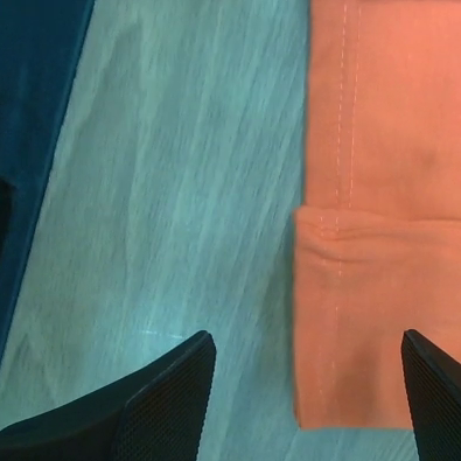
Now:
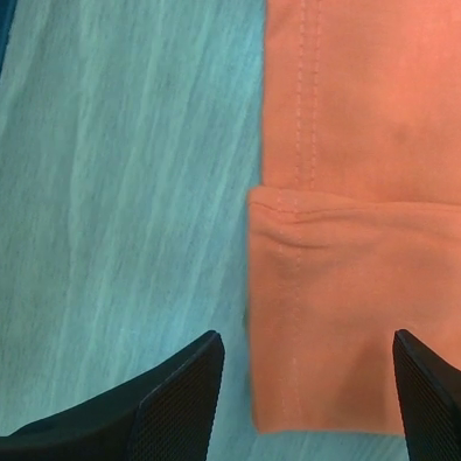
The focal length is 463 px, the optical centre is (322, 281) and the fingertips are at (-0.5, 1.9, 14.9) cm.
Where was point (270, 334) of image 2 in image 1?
[312, 339]
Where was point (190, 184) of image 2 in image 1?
[238, 204]
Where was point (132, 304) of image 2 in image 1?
[183, 312]
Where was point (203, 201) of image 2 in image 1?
[250, 218]
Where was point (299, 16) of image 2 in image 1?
[339, 55]
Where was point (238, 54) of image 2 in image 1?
[283, 88]
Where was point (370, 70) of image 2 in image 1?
[402, 102]
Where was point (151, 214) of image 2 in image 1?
[202, 230]
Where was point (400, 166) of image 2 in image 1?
[429, 188]
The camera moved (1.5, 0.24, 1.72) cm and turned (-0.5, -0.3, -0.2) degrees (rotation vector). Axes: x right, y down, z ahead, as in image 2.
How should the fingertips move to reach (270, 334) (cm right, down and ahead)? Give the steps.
In image 1: (312, 339)
Lens distortion: small
Corrected for the turn = (312, 339) rotated by (0.5, 0.3, 0.2) degrees = (314, 335)
Parallax in x = 314 − 270 = 44 px
Pixels from centre = 314 − 322 = -8 px
Depth = (focal length × move right − pixels from centre × move ahead) / parallax = (463 × 1.5 − (-8) × 1.72) / 44 = (694.5 − (-13.76)) / 44 = 708.26 / 44 = 16.1 cm
Right of the camera = (x − centre x) × depth / focal length = (270 − 322) × 16.1 / 463 = -1.8 cm
Down from the camera = (y − centre y) × depth / focal length = (334 − 281) × 16.1 / 463 = 1.8 cm
From the fingertips = (right, down, depth) − fingertips = (-1.8, 1.8, 16.1) − (-0.5, 1.9, 14.9) = (-1.3, -0.1, 1.2) cm
If I closed now, would that point be between the fingertips? maybe
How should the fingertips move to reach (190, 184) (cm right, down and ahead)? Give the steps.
In image 1: (238, 204)
Lens distortion: small
Corrected for the turn = (238, 204) rotated by (0.5, 0.3, 0.2) degrees = (241, 200)
Parallax in x = 241 − 190 = 51 px
Pixels from centre = 241 − 322 = -81 px
Depth = (focal length × move right − pixels from centre × move ahead) / parallax = (463 × 1.5 − (-81) × 1.72) / 51 = (694.5 − (-139.32)) / 51 = 833.82 / 51 = 16.3 cm
Right of the camera = (x − centre x) × depth / focal length = (190 − 322) × 16.3 / 463 = -4.6 cm
Down from the camera = (y − centre y) × depth / focal length = (184 − 281) × 16.3 / 463 = -3.4 cm
From the fingertips = (right, down, depth) − fingertips = (-4.6, -3.4, 16.3) − (-0.5, 1.9, 14.9) = (-4.1, -5.3, 1.4) cm
If I closed now, would that point be between the fingertips? no
